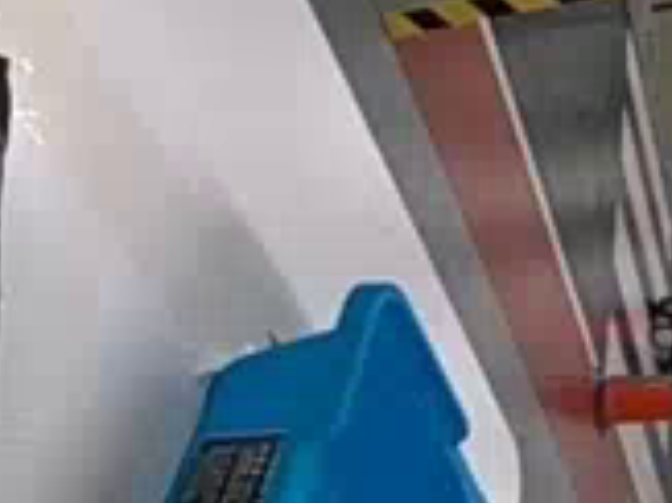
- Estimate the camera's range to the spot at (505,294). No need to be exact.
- about 362 centimeters
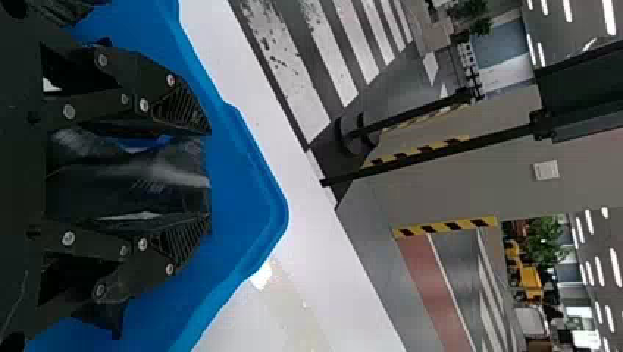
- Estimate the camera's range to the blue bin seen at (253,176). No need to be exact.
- about 28 centimeters
